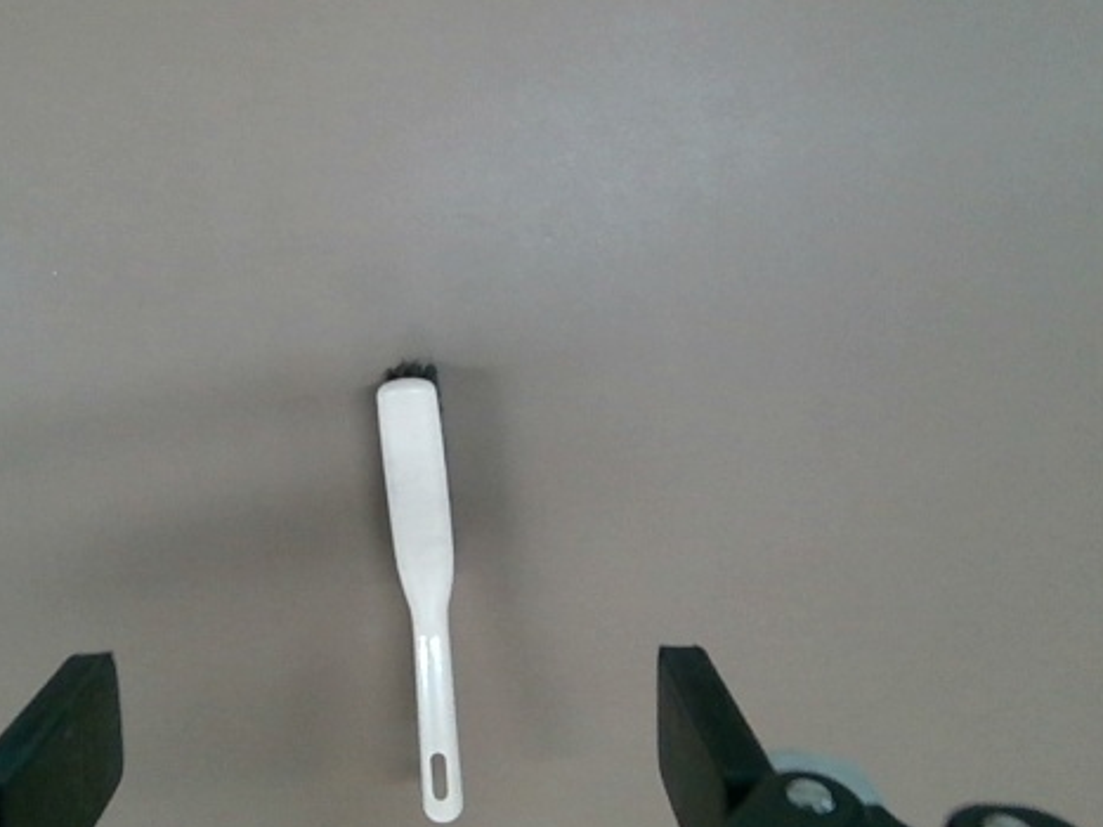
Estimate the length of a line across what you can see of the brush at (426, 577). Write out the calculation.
True size ≈ 28.0 cm
Opposite edges: (404, 377), (453, 818)
Size in pixels = √((453 - 404)² + (818 - 377)²) = 444 px
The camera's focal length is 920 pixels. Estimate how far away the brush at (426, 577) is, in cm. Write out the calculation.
Depth = focal length · true size / size in pixels = 920 · 28.0 / 444 = 58.0 cm
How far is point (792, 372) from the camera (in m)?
0.615
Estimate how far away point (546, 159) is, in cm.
60.7
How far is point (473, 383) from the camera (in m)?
0.624
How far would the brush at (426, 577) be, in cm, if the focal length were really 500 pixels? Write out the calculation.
Depth = focal length · true size / size in pixels = 500 · 28.0 / 444 = 31.5 cm
